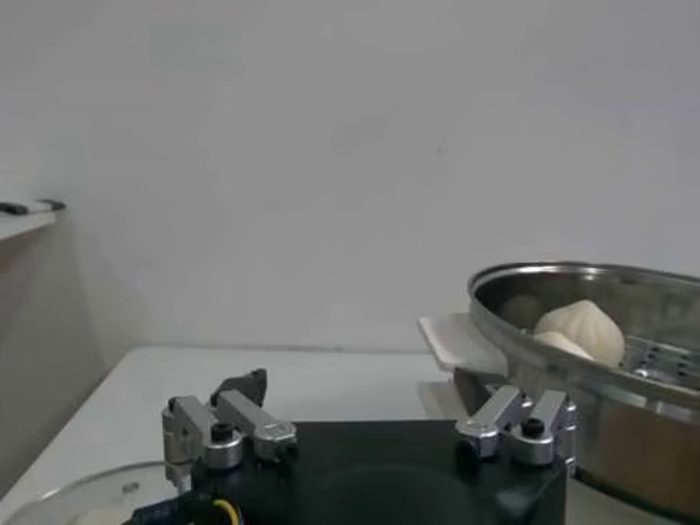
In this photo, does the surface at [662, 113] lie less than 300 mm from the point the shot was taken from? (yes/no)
No.
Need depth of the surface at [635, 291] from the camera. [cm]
Maybe 47.7 cm.
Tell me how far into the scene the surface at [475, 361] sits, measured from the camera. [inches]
About 12.2 in from the camera.
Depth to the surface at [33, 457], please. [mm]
Around 758 mm.
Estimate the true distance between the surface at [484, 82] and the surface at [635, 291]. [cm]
~35.6 cm
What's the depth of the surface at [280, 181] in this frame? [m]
It's roughly 0.680 m from the lens.
